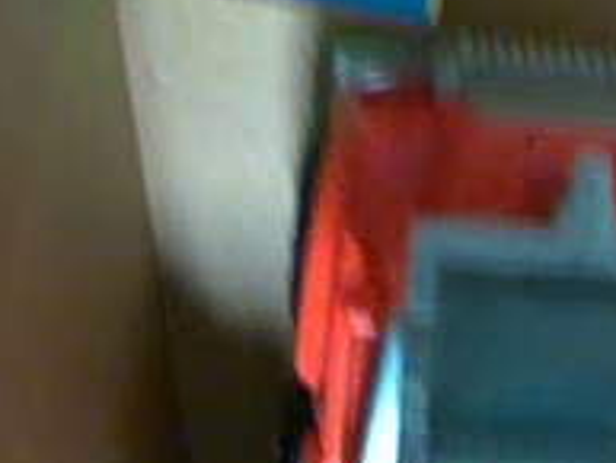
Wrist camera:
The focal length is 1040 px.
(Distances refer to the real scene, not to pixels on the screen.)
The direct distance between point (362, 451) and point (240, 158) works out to 7.1 cm.
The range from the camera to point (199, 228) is 17.1 cm.
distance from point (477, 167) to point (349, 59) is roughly 4.5 cm
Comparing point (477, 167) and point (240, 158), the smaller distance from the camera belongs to point (477, 167).
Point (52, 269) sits 13.0 cm from the camera.
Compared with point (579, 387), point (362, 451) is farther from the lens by 2.0 cm.
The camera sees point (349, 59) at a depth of 15.3 cm.
